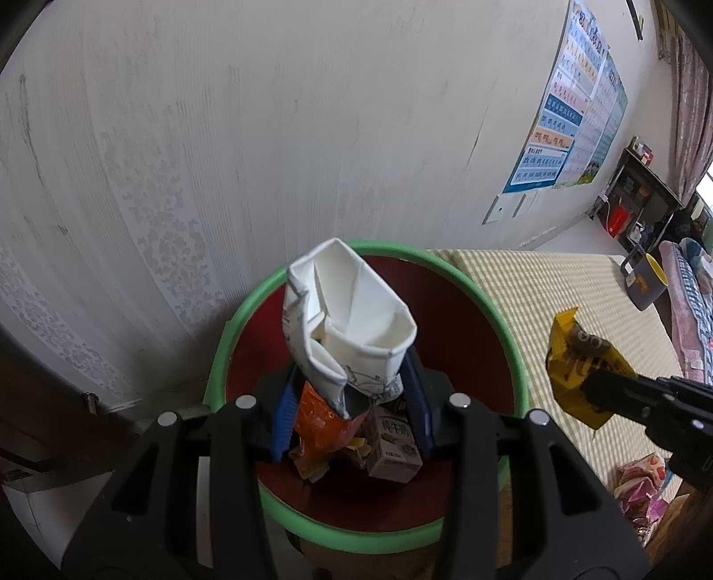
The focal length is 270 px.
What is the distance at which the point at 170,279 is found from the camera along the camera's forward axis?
29.6 centimetres

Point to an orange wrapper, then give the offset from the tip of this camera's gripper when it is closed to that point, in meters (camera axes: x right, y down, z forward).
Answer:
(319, 417), offset (-0.038, 0.111, 0.138)

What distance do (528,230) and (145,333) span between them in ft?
3.918

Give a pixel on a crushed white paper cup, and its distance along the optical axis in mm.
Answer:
(351, 312), 92 mm

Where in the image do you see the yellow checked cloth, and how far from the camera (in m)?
(556, 290), 0.301 m

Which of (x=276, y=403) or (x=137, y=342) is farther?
(x=137, y=342)

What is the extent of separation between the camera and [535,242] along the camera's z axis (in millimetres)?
1068

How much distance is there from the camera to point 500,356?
0.208 metres

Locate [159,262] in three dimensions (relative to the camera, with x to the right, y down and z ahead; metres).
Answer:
(-0.236, -0.023, 0.270)

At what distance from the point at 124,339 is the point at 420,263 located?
0.436 meters

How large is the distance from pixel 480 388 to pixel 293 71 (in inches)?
13.72

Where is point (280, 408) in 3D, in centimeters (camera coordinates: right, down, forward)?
(-2.3, 3.9, 7.7)

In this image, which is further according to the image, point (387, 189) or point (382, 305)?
point (387, 189)

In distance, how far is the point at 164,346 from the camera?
372 millimetres

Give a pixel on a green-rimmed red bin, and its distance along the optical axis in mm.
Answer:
[508, 341], 205 mm

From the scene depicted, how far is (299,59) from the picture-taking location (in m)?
0.191

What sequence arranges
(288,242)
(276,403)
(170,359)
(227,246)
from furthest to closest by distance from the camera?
(170,359) > (288,242) > (227,246) > (276,403)

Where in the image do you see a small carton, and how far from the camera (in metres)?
[395, 446], 0.266 metres

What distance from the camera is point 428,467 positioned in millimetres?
256

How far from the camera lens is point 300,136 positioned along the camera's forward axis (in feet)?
0.851

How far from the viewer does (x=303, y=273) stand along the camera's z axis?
90mm

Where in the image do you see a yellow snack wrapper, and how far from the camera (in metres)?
(575,357), 0.099 metres

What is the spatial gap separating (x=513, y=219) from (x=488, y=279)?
1.942 ft
